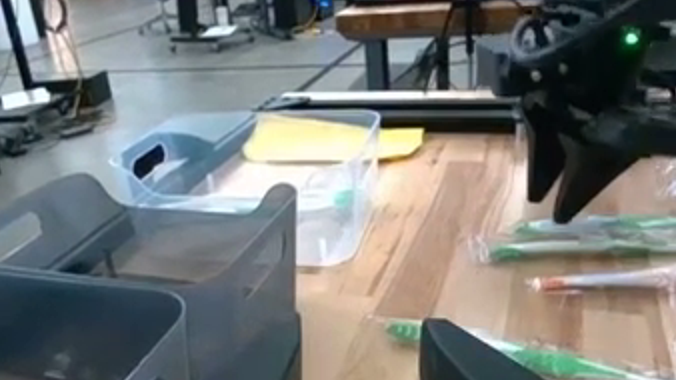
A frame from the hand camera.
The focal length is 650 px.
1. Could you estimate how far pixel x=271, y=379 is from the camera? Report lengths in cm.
around 7.9 centimetres
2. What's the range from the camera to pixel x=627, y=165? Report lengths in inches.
around 17.9 inches
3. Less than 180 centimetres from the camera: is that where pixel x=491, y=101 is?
yep
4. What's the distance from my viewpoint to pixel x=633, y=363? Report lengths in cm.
around 36.2 centimetres
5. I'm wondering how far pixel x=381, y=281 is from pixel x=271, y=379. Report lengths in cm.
around 39.7 centimetres
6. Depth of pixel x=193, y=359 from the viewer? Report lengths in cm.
around 32.0 centimetres
